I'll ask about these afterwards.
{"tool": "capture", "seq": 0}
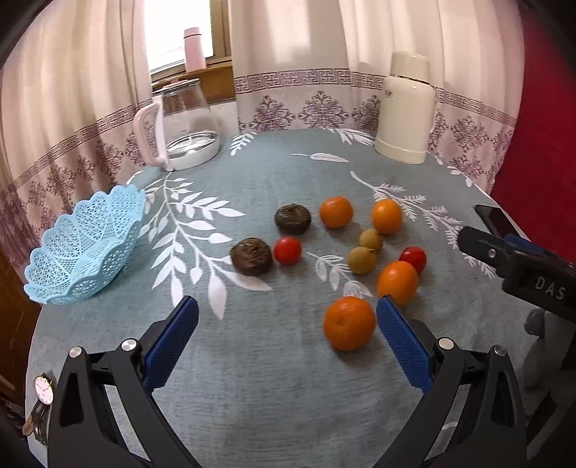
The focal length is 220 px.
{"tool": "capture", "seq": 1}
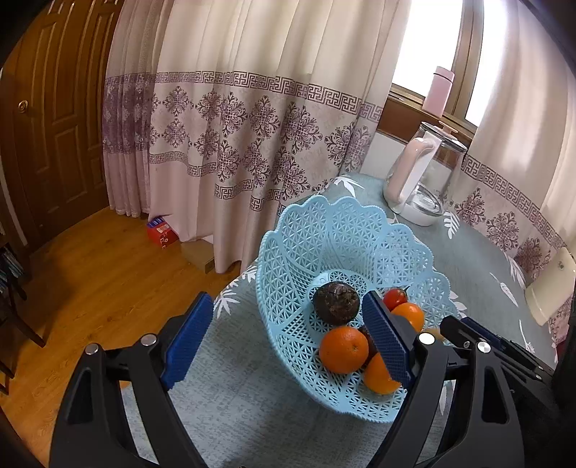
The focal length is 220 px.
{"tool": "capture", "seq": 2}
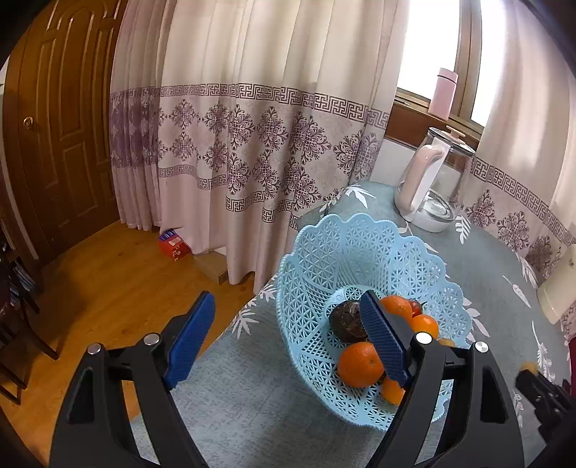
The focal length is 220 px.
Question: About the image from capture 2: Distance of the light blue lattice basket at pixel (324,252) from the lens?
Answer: It's about 21.9 cm away.

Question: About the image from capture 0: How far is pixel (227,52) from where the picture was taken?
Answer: 55.2 cm.

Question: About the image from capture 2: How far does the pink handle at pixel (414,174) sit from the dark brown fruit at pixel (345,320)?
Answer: Around 27.2 cm, point to point.

